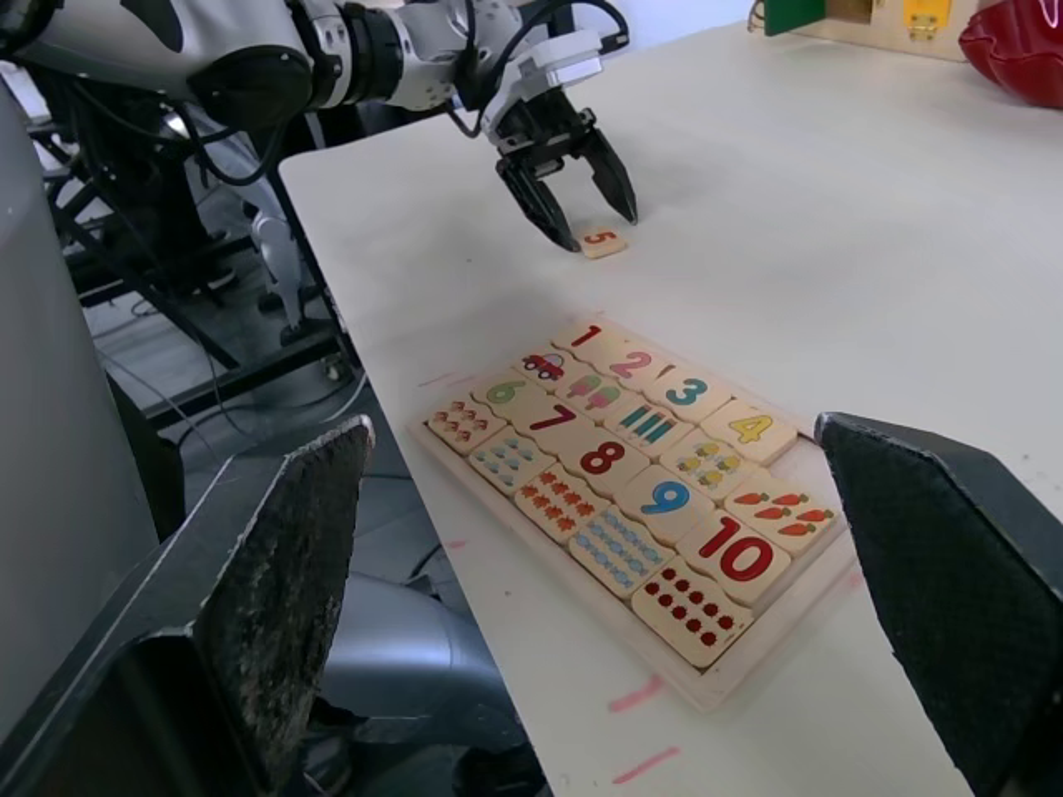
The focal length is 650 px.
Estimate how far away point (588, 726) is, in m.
0.208
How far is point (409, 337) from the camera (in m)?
0.406
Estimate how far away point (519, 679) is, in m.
0.225
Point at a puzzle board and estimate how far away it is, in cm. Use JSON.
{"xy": [673, 497], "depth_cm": 26.7}
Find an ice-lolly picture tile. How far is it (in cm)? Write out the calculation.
Pixel: (615, 547)
Edges: (596, 575), (640, 525)
Apparent size = √((640 − 596)² + (575 − 525)²) = 67 px
Real size ≈ 2.7 cm
Depth = focal length × real size / apparent size = 650 × 2.7 / 67 = 26.2 cm
